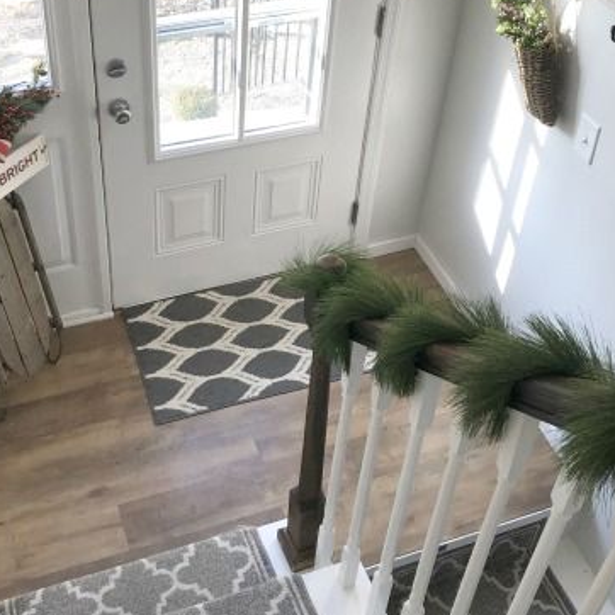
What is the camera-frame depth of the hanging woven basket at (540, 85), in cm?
273.2
